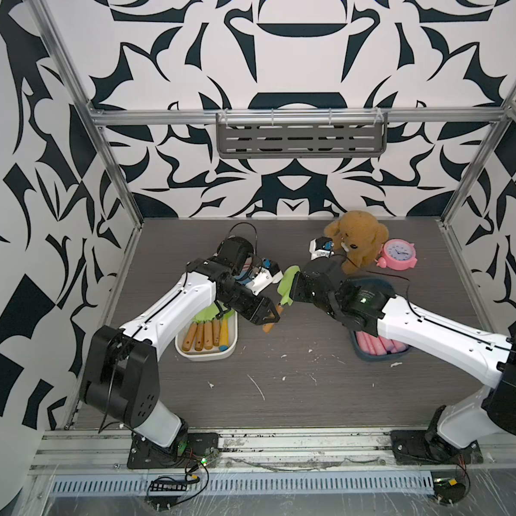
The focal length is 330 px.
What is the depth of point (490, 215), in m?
1.040
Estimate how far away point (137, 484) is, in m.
0.714
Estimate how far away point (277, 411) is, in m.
0.818
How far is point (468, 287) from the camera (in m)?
1.081
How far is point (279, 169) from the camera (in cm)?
111.0
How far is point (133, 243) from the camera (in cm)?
122.1
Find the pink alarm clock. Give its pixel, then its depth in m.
(396, 254), 1.101 m
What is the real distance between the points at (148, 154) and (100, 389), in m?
0.793
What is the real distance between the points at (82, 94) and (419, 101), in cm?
94.1
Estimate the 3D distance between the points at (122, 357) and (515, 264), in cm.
101.1
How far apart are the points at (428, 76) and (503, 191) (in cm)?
40.7
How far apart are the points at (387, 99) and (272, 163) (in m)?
0.393
